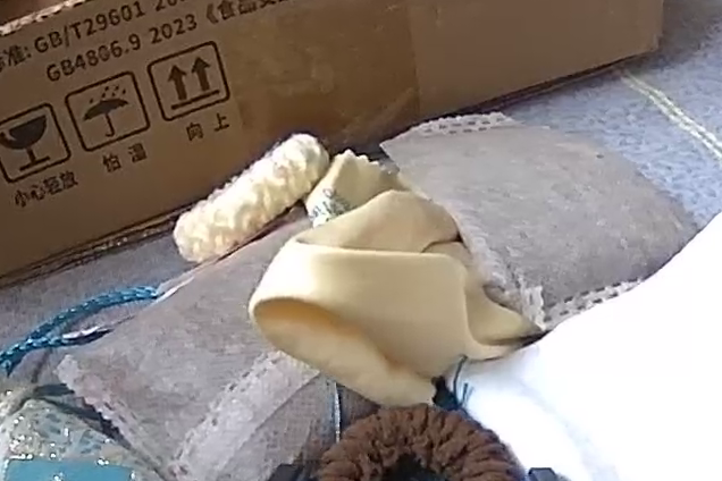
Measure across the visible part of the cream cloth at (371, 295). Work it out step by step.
Real size ≈ 4.1 cm
Edges: (319, 224), (434, 382)
Size in pixels = √((434 − 319)² + (382 − 224)²) = 195 px
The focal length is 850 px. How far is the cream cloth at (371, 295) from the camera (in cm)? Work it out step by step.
Distance from the camera = focal length × real size / size in pixels = 850 × 4.1 / 195 = 17.9 cm
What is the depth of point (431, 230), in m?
0.20
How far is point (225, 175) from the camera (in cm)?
24.6
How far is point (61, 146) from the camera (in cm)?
21.7
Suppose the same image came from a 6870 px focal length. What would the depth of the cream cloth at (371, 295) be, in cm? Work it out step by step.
Distance from the camera = focal length × real size / size in pixels = 6870 × 4.1 / 195 = 144.4 cm
